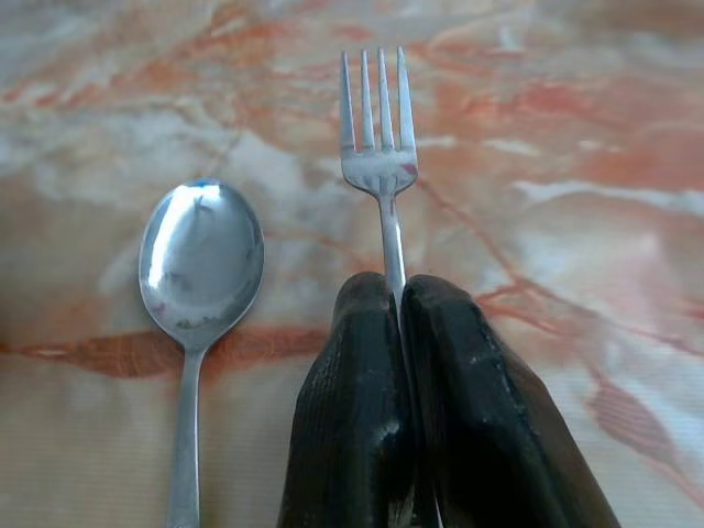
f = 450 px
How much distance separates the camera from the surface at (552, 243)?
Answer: 139 mm
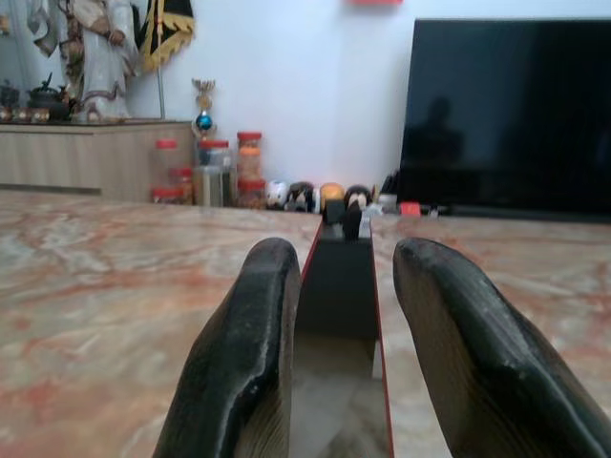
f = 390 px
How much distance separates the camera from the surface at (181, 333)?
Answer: 370 mm
